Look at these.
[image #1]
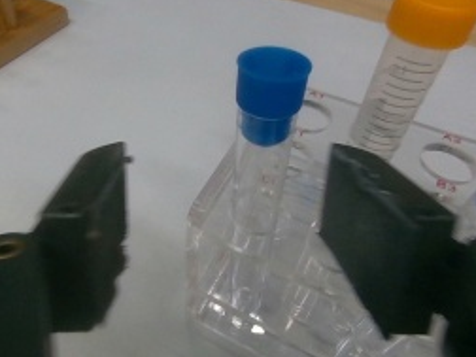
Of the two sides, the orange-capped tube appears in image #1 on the right.
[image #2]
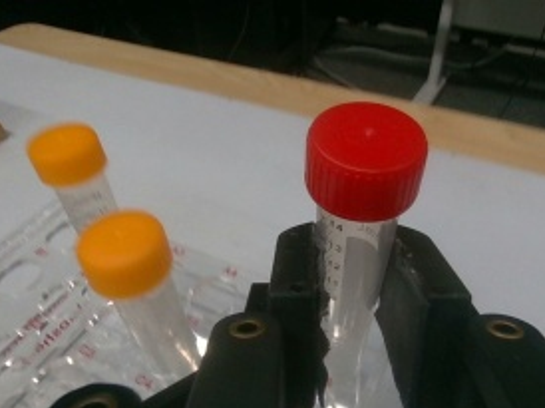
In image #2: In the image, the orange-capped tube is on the left.
